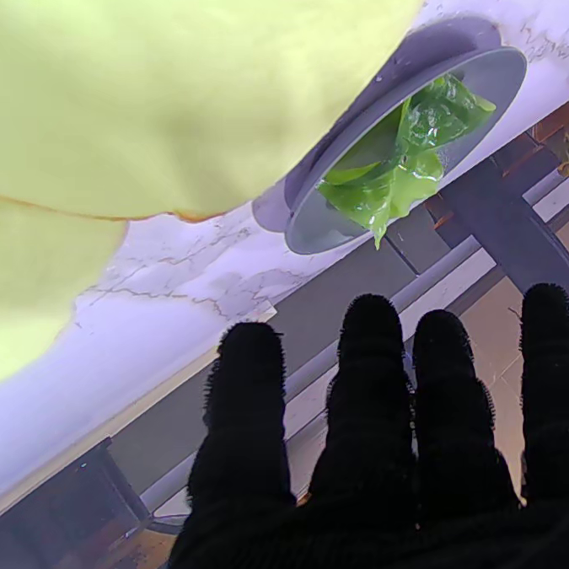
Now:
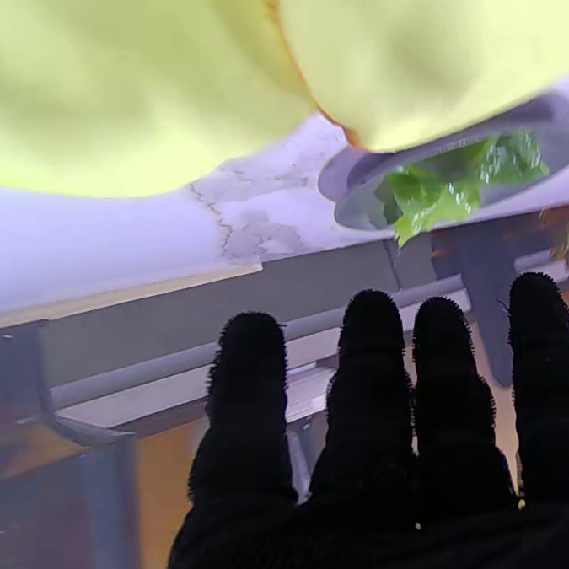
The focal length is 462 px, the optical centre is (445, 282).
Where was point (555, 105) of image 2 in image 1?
[466, 30]
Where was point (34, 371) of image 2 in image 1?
[119, 486]
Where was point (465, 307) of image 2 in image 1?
[490, 262]
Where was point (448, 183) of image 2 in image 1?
[394, 164]
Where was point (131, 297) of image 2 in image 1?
[170, 387]
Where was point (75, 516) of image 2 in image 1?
out of view
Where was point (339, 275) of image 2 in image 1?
[352, 284]
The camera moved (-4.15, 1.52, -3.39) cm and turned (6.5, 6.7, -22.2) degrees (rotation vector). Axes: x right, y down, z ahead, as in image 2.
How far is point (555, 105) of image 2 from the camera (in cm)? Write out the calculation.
Same point in image 1: (466, 30)
Lens distortion: small
Corrected for the turn = (466, 30) rotated by (-6.5, -6.7, 22.2) degrees = (492, 110)
Parallax in x = 492 - 555 = -63 px
Pixels from centre = 492 - 445 = 47 px
Depth = (focal length * move right - pixels from centre * move ahead) / parallax = (462 * (-4.15) - 47 * (-3.39)) / (-63) = (-1917.3 - (-159.33)) / (-63) = -1757.97 / (-63) = 27.9 cm
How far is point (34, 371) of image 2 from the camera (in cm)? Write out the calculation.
Same point in image 1: (119, 486)
Lens distortion: small
Corrected for the turn = (119, 486) rotated by (-6.5, -6.7, 22.2) degrees = (-62, 402)
Parallax in x = -62 - 34 = -96 px
Pixels from centre = -62 - 445 = -507 px
Depth = (focal length * move right - pixels from centre * move ahead) / parallax = (462 * (-4.15) - (-507) * (-3.39)) / (-96) = (-1917.3 - 1718.73) / (-96) = -3636.03 / (-96) = 37.9 cm
